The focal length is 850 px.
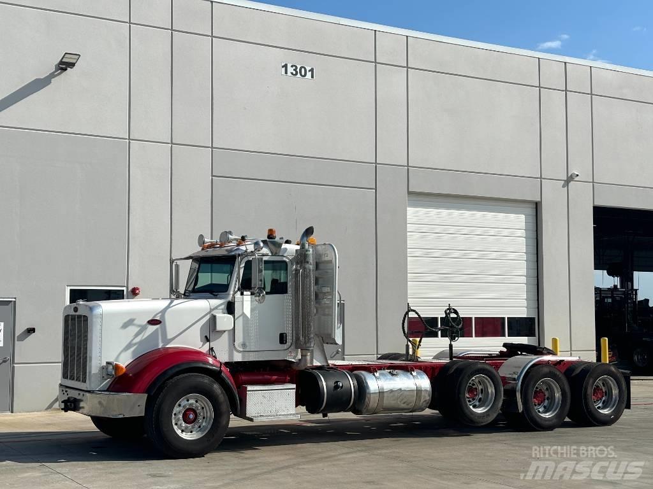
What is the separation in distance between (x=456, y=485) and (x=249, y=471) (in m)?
2.64

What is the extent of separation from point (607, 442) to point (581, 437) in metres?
0.65

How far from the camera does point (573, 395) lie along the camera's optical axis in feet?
49.5

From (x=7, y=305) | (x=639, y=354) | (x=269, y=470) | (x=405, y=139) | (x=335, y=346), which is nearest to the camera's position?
(x=269, y=470)

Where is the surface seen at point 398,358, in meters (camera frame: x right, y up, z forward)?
(1.34, -2.11, 15.62)

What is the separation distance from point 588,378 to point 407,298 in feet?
24.5

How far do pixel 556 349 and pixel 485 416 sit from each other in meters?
9.44

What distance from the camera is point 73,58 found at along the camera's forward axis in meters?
18.1

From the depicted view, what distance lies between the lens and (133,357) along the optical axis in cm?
1175

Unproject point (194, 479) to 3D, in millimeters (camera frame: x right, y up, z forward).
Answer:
(-1554, -2781, 9992)

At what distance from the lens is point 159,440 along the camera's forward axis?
1117 centimetres

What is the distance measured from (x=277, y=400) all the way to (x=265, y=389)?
0.83ft

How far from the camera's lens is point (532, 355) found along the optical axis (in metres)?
15.6

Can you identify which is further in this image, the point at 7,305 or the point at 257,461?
the point at 7,305

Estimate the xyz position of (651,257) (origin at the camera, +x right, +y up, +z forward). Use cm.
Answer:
(1712, -69, 4459)

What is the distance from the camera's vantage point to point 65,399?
11.9 meters

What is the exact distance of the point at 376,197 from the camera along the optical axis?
21.7 metres

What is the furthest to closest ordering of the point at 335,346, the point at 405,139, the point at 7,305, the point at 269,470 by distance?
1. the point at 405,139
2. the point at 7,305
3. the point at 335,346
4. the point at 269,470

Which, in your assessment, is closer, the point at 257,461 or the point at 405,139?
the point at 257,461

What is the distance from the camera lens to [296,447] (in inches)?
498

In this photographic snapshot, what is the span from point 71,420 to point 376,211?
9199 mm

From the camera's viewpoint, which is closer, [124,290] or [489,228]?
[124,290]

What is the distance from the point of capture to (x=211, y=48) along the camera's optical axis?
65.6ft
